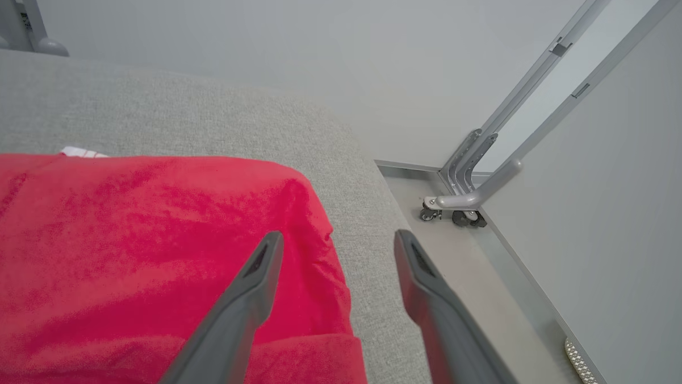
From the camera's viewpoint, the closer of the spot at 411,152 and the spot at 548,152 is the spot at 548,152.
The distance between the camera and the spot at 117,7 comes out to 426 millimeters.
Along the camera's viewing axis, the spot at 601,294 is 523 millimeters out.
